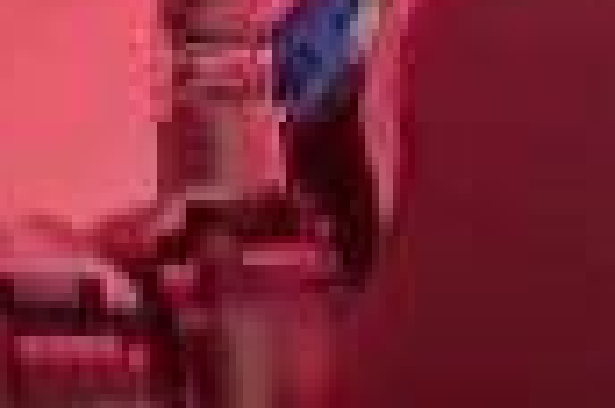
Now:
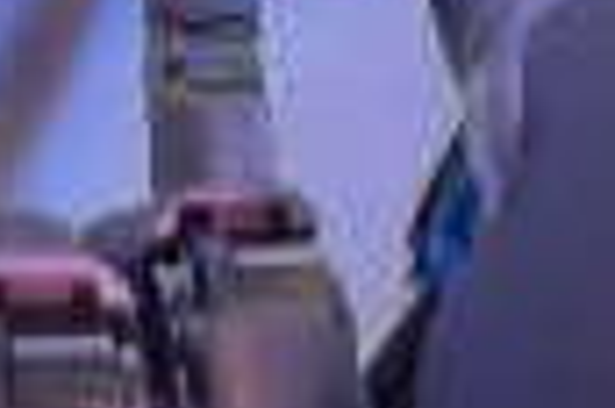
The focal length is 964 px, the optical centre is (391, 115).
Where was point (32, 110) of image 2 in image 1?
out of view
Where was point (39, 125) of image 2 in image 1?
out of view
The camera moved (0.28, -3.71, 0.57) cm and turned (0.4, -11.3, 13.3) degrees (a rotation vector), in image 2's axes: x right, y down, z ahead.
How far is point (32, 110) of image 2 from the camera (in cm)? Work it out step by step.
Same point in image 1: out of view, so can't triangulate
Estimated depth ≈ 13.6 cm
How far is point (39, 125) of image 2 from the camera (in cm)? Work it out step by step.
Same point in image 1: out of view, so can't triangulate
Estimated depth ≈ 13.9 cm
